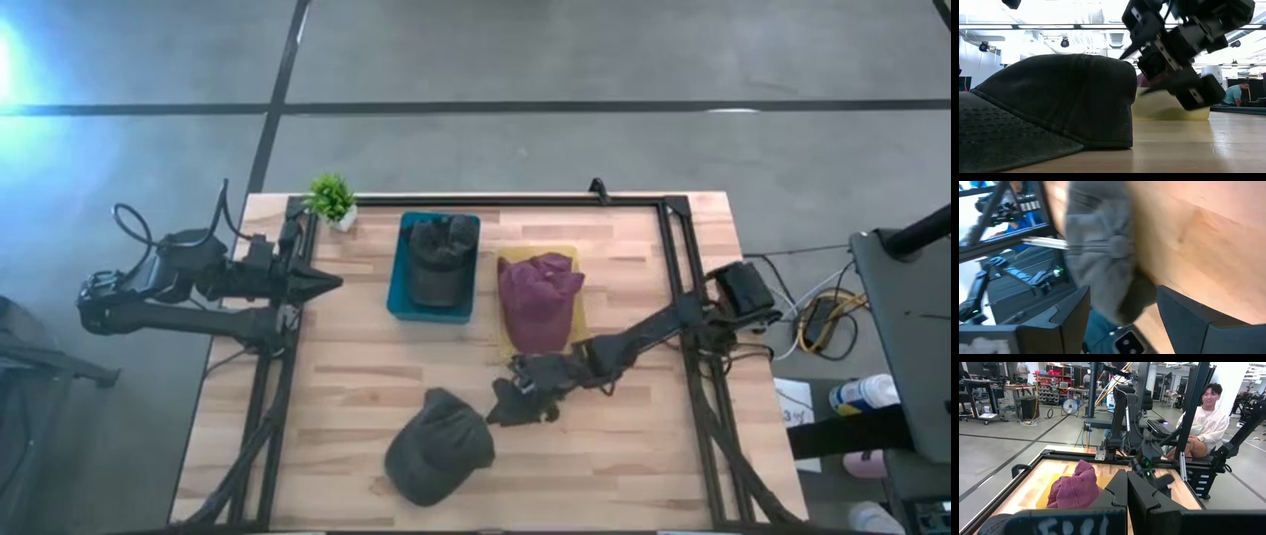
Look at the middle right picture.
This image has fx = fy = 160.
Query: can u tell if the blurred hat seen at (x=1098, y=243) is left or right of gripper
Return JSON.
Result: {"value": "left"}
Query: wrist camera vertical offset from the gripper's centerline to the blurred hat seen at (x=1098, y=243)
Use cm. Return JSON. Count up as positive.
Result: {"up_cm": 2}
